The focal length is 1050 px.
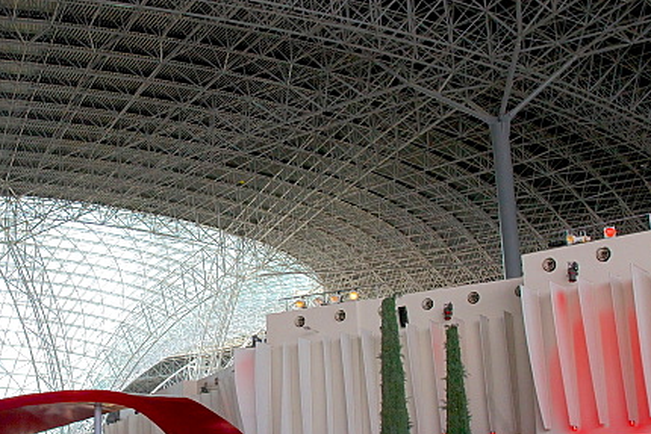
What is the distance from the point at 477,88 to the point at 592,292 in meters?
14.2

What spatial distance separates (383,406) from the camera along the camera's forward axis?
2181cm

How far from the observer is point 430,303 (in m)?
31.8

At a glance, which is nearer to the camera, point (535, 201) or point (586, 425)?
point (586, 425)

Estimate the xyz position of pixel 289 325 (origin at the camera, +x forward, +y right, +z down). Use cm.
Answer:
(3386, -116, 352)

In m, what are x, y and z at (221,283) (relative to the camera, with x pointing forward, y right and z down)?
(63.64, -6.33, 4.06)

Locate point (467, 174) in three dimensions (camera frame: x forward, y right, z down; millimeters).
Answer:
(52547, 6756, -1992)

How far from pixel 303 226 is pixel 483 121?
15477 millimetres

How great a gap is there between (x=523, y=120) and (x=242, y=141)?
1210 centimetres

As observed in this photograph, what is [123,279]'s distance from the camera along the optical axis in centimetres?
6771

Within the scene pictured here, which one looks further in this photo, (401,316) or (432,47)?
(432,47)

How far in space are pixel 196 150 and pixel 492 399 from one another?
852 inches

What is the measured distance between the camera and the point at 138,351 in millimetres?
64249

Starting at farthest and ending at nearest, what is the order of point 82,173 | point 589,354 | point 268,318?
point 82,173 → point 268,318 → point 589,354

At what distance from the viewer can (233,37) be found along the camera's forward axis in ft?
131

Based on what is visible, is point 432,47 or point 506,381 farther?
point 432,47

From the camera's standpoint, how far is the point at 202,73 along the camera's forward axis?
41.7 metres

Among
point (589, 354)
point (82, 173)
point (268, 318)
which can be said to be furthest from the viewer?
point (82, 173)

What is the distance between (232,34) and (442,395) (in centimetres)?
1656

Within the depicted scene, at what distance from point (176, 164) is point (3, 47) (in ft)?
38.5

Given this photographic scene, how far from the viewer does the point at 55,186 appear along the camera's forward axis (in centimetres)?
5058

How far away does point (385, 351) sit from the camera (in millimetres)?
21973

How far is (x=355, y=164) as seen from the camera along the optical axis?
50.7 meters
